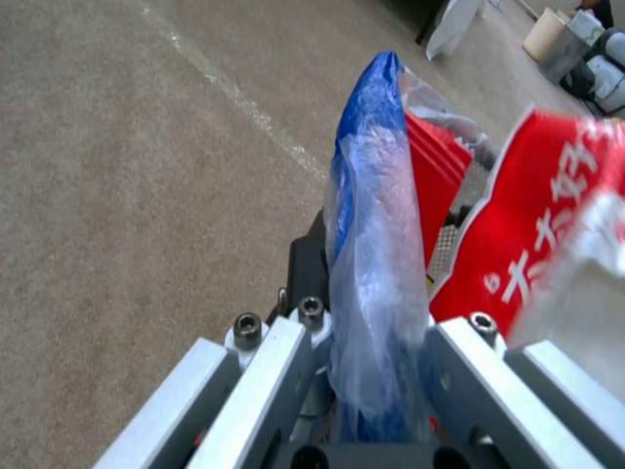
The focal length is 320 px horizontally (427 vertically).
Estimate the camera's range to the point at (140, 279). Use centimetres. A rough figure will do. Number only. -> 40
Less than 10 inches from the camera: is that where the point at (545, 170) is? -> Yes
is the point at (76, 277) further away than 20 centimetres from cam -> Yes
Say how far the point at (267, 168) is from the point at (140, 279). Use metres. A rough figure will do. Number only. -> 0.27
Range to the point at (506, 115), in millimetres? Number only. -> 1464
